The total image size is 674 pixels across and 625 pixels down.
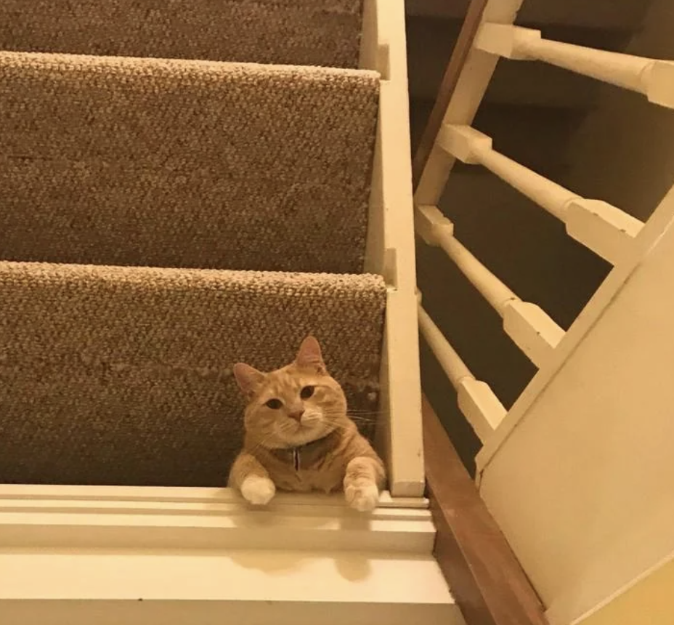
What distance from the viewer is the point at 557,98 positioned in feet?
5.89

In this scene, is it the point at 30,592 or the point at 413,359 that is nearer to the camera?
the point at 30,592

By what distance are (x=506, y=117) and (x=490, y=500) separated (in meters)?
1.20

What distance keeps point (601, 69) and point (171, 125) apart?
580 millimetres

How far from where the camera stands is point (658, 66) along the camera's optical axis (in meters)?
0.80

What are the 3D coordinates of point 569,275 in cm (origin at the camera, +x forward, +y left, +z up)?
(198, -57, 9)

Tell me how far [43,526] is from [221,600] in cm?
22

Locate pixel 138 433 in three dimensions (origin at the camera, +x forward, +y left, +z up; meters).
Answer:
(1.12, 0.27, -0.17)

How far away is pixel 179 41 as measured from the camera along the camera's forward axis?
1340 millimetres

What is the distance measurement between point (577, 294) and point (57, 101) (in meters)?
1.29

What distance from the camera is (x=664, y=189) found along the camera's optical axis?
1339 mm

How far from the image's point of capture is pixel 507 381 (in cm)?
214

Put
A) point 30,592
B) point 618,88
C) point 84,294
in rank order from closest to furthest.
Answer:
point 30,592, point 84,294, point 618,88

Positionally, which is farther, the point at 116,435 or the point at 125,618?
the point at 116,435

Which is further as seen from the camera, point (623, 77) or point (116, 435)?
point (116, 435)

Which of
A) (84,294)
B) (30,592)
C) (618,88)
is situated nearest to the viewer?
(30,592)

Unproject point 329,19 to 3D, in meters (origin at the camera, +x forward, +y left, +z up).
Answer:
(1.35, 0.01, 0.49)

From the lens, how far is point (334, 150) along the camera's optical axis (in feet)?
3.90

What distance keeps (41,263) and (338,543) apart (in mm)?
522

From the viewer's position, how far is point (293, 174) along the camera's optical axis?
1188 millimetres

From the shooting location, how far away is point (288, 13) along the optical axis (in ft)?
4.39

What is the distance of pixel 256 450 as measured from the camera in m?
1.02

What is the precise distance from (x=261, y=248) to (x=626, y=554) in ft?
2.39
